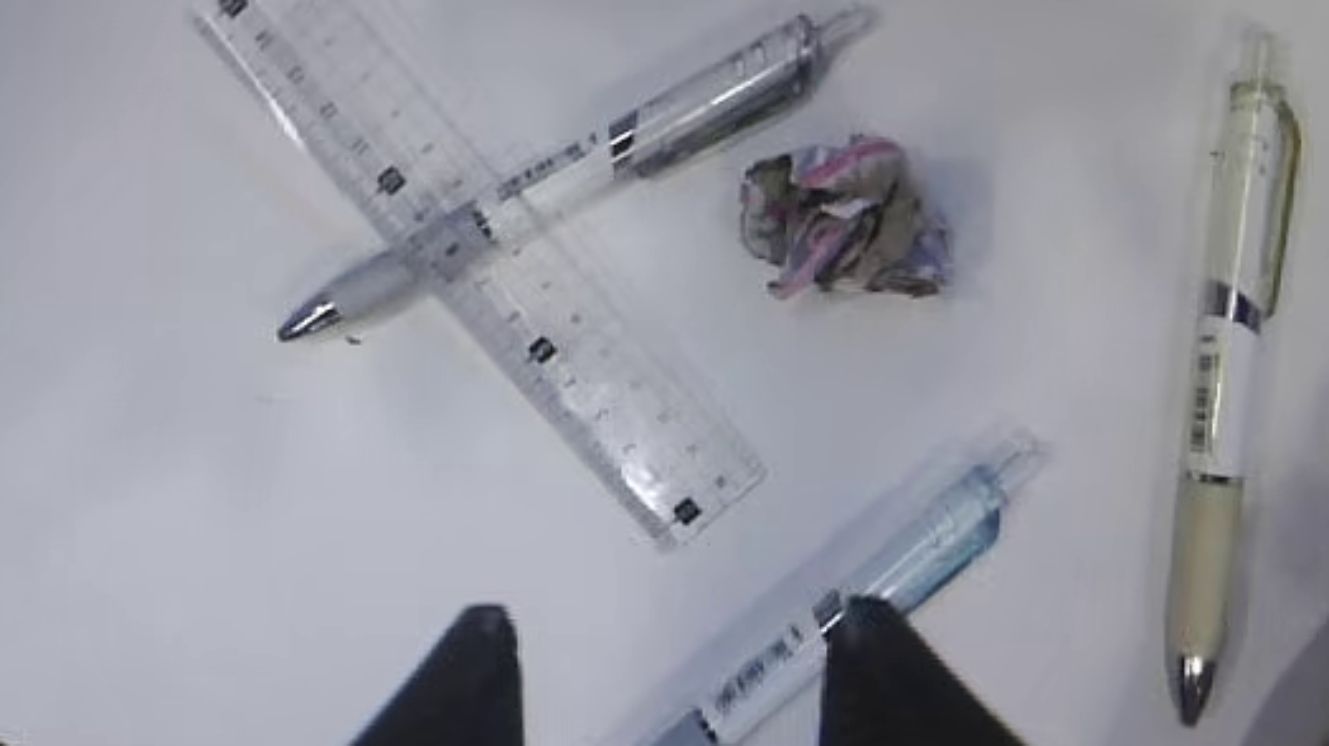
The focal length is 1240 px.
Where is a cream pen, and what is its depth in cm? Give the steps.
Location: (1226, 376)
Edges: (1183, 724), (1269, 34)
Size in pixels = √((1269 − 1183)² + (724 − 34)²) = 695 px
Actual size ≈ 15.0 cm
Distance from the camera = focal length × actual size ÷ size in pixels = 1240 × 15.0 ÷ 695 = 26.8 cm
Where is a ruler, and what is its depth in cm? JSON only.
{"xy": [470, 224], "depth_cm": 27.9}
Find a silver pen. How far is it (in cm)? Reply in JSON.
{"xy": [571, 171], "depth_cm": 27.8}
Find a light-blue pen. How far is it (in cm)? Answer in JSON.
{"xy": [797, 655], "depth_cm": 27.7}
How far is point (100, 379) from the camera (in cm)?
30.1
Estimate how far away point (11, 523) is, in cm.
30.6
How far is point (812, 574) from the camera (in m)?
0.286
